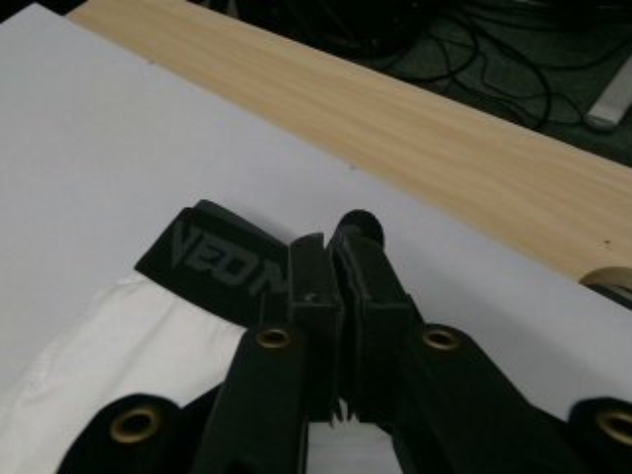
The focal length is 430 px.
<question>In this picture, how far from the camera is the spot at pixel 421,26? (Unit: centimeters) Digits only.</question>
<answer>137.2</answer>
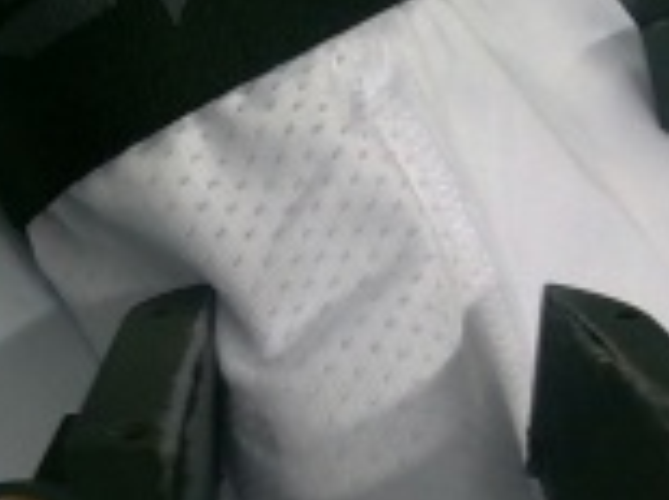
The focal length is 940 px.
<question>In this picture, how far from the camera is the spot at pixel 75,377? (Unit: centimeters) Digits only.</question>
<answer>9.2</answer>
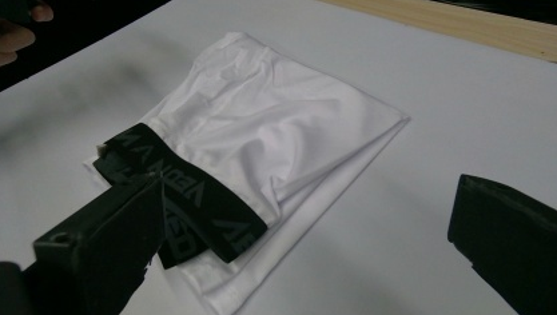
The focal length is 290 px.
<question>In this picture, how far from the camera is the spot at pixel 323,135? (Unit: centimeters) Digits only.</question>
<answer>25.1</answer>
